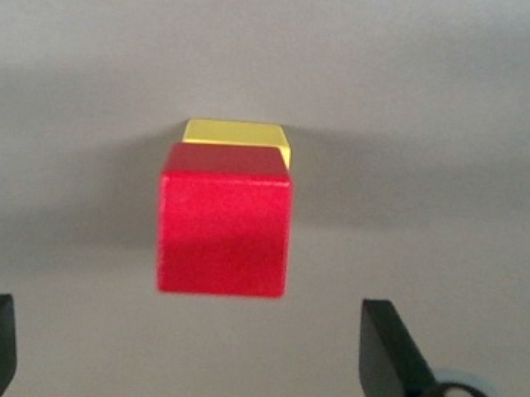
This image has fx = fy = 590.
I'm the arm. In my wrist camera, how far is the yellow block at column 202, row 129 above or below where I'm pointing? 42 mm up
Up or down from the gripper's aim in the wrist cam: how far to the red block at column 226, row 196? 26 mm up
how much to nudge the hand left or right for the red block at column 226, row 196 11 mm right
